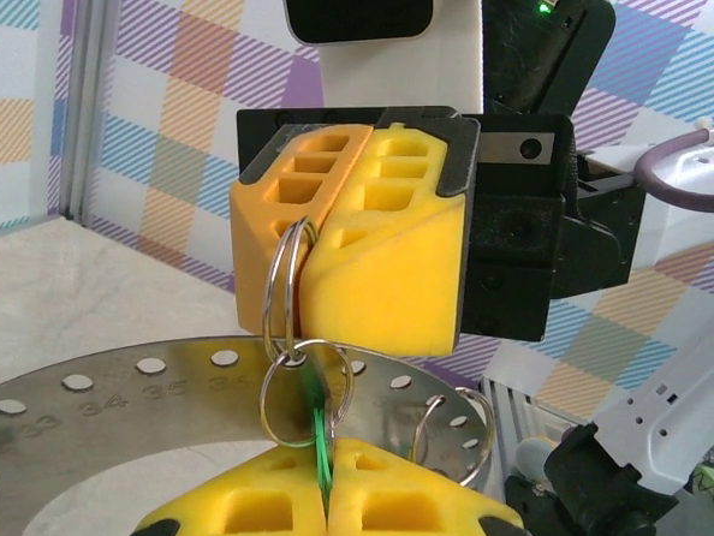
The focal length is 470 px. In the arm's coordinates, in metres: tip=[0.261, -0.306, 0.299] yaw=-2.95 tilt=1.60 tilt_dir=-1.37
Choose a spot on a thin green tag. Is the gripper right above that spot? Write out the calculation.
Thin green tag: at (320, 439)
Going straight down, the gripper lands at: (326, 468)
Offset right in the image ≈ -0.004 m
Offset up in the image ≈ -0.005 m, ignoring height (the point only appears above the landing spot because of the viewpoint)
Image right, in the arm's axes = (cos(yaw), sin(yaw)) = (cos(-2.95), sin(-2.95)) = (-0.982, -0.190)
Image up, in the arm's axes = (-sin(yaw), cos(yaw)) = (0.190, -0.982)
Move = offset right × image right + offset up × image up = -0.004 × (-0.982, -0.190) + (-0.005) × (0.190, -0.982) = (0.003, 0.006) m
New position = tip + move = (0.261, -0.306) + (0.003, 0.006) = (0.264, -0.300) m
Length of the move = √(0.003² + 0.006²) = 0.007 m
Lined up (within 0.02 m)? 0.007 < 0.02, so yes
